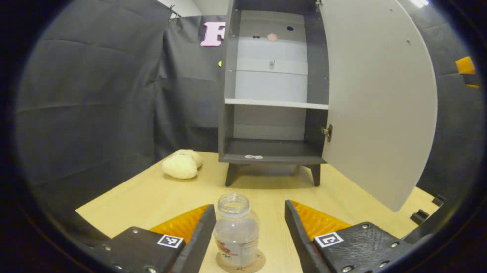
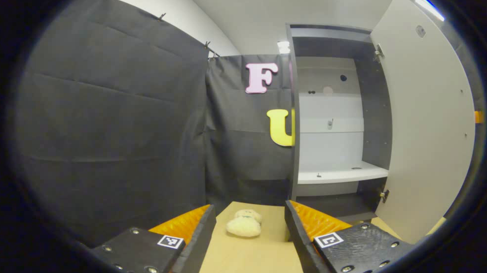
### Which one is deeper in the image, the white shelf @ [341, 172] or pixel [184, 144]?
pixel [184, 144]

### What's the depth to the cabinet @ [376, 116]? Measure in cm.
Maybe 46.4 cm.

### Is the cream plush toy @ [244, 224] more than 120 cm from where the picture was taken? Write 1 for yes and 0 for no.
0

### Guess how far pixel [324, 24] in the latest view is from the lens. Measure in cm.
Estimated at 38.8 cm.

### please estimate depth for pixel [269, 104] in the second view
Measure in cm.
Roughly 118.6 cm.

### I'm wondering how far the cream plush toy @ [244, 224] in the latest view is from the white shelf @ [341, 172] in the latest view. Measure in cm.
Roughly 43.2 cm.

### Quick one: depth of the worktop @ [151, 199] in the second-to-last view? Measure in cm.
Close to 40.1 cm.

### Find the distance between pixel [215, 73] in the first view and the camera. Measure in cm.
I'd say 106.1 cm.

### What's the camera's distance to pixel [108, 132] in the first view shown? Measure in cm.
Its depth is about 66.6 cm.

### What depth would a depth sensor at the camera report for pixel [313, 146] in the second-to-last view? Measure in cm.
Looks like 57.0 cm.

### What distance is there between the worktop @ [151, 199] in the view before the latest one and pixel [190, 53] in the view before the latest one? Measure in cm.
My estimate is 115.5 cm.

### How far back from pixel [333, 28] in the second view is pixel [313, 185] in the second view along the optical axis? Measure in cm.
Pixel [313, 185] in the second view is 27.1 cm farther back.

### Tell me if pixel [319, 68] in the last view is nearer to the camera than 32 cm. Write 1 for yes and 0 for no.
0

